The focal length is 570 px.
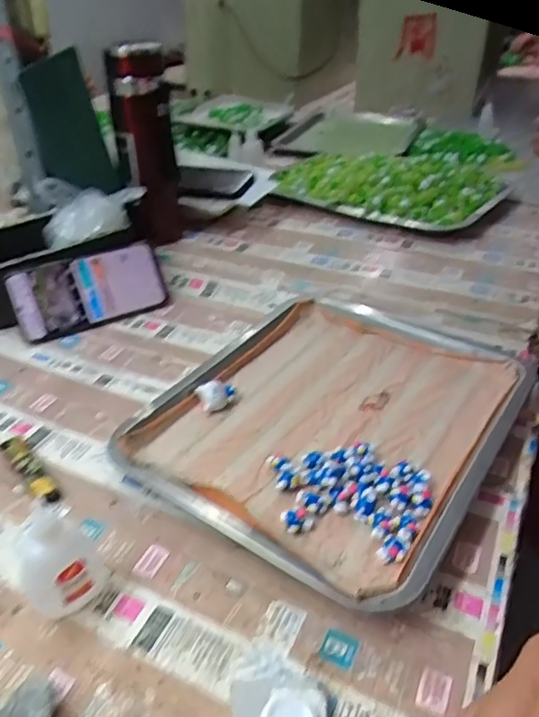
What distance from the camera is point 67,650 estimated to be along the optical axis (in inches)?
13.08

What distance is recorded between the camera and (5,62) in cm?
60.4

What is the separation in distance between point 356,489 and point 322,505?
30 millimetres

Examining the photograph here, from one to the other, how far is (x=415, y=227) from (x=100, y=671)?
0.561m

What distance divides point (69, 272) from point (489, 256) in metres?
0.467

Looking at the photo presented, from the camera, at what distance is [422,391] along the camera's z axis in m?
0.511

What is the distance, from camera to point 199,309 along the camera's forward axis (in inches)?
24.90

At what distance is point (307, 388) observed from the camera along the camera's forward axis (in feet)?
1.755

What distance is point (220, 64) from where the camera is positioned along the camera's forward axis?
4.266 feet

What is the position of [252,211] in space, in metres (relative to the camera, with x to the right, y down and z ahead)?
(-0.023, -0.201, 0.775)

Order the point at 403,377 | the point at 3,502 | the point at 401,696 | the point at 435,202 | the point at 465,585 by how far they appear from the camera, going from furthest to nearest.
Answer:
the point at 435,202
the point at 403,377
the point at 3,502
the point at 465,585
the point at 401,696

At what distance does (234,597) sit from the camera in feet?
1.185

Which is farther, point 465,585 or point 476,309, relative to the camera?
point 476,309

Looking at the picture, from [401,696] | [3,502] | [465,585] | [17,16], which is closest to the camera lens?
[401,696]

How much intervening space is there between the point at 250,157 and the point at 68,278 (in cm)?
41.2

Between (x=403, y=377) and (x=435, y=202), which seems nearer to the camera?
(x=403, y=377)

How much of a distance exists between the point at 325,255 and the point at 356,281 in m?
0.080

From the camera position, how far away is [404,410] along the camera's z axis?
0.497m

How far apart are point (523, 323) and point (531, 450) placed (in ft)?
0.476

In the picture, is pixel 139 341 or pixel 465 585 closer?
pixel 465 585

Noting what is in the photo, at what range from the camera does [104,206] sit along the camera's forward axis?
0.593 m

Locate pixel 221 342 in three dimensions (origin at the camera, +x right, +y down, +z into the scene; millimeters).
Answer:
(-51, -17, 593)

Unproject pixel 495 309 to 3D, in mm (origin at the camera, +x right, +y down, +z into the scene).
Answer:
(226, -50, 568)
